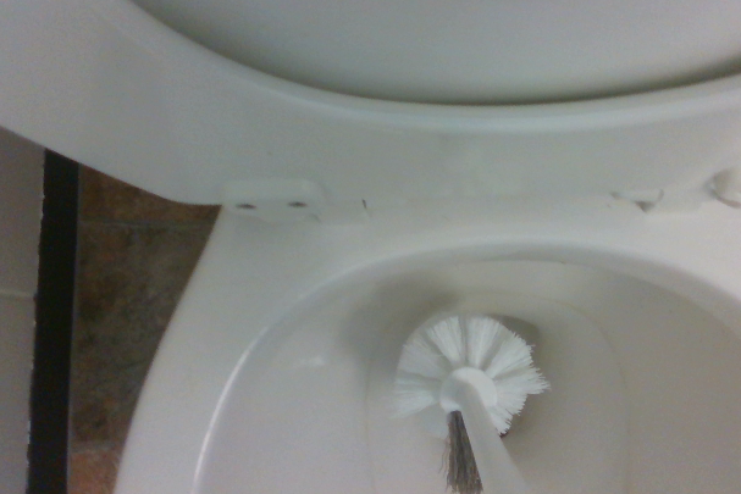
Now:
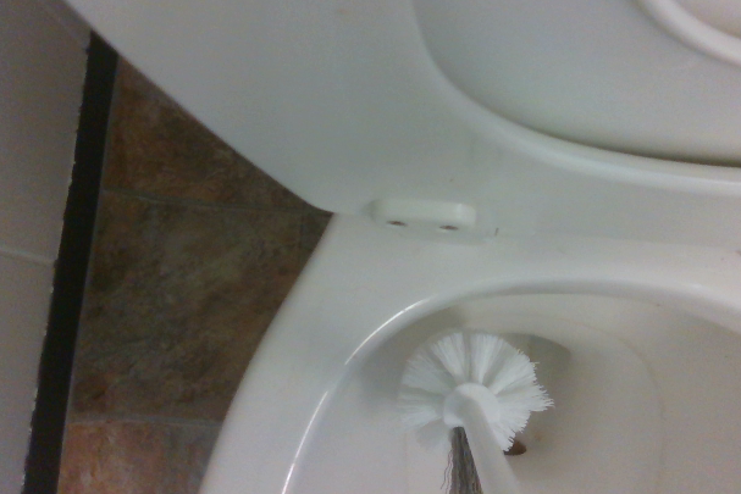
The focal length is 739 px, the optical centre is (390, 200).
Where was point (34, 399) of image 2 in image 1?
[28, 432]
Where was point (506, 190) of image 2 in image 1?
[333, 158]
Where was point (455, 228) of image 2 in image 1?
[304, 204]
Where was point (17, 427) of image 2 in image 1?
[12, 459]
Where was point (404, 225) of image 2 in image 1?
[254, 207]
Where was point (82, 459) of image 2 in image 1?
[89, 486]
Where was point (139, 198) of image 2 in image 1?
[118, 226]
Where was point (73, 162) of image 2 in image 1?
[43, 198]
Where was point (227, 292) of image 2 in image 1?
hidden
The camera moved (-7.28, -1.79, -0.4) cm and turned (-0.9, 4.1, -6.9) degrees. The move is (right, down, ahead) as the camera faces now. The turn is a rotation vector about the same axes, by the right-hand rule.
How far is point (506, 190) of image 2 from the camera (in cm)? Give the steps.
In image 1: (333, 158)
Lens distortion: small
Corrected for the turn = (333, 158) rotated by (0.9, -4.1, 6.9) degrees = (286, 136)
Disparity in x = 286 − 506 = -220 px
Pixels from centre = 286 − 390 = -104 px
Depth = (focal length × move right − pixels from centre × move ahead) ÷ disparity = (739 × (-7.28) − (-104) × (-0.4)) ÷ (-220) = (-5379.92 − 41.6) ÷ (-220) = -5421.52 ÷ (-220) = 24.6 cm
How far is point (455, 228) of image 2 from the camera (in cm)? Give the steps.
In image 1: (304, 204)
Lens distortion: small
Corrected for the turn = (304, 204) rotated by (0.9, -4.1, 6.9) degrees = (251, 179)
Disparity in x = 251 − 455 = -204 px
Pixels from centre = 251 − 390 = -139 px
Depth = (focal length × move right − pixels from centre × move ahead) ÷ disparity = (739 × (-7.28) − (-139) × (-0.4)) ÷ (-204) = (-5379.92 − 55.6) ÷ (-204) = -5435.52 ÷ (-204) = 26.6 cm
